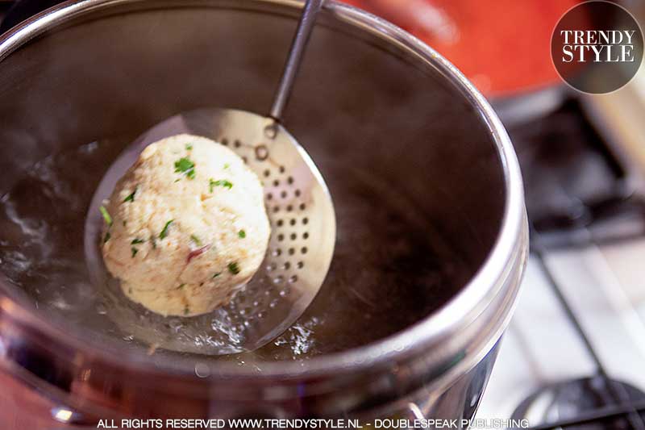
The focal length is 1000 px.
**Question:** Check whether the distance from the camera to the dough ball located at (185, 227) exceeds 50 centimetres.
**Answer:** Nope.

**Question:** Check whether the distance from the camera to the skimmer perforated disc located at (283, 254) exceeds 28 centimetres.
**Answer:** Yep.

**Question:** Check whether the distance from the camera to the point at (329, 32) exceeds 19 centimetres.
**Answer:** Yep.

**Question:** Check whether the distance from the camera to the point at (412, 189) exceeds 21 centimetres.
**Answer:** Yep.

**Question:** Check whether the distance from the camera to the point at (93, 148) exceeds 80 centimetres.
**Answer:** Nope.

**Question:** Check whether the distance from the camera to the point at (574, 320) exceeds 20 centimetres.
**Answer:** Yep.

